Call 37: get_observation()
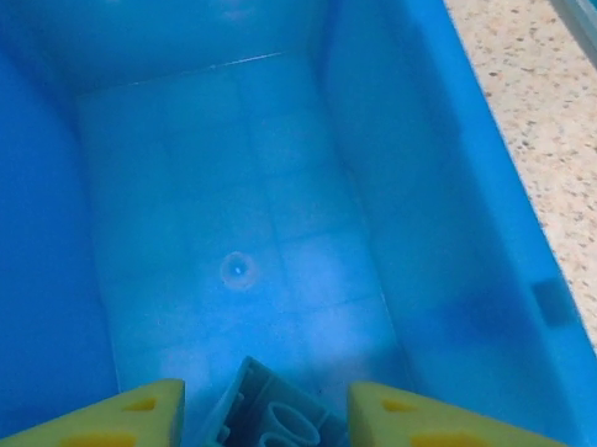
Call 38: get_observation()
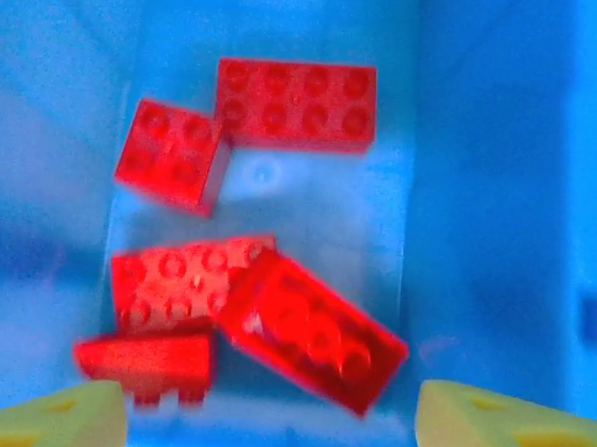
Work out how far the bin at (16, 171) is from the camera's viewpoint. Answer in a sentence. It's roughly 0.127 m from the lens.
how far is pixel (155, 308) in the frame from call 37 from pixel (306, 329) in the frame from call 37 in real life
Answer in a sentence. It comes to 0.069 m.
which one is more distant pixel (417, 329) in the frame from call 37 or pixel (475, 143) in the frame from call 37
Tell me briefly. Pixel (417, 329) in the frame from call 37, I'd say.
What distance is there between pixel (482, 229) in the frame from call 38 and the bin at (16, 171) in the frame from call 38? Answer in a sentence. It's about 0.130 m.
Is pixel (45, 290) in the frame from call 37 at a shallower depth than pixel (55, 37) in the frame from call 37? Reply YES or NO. YES
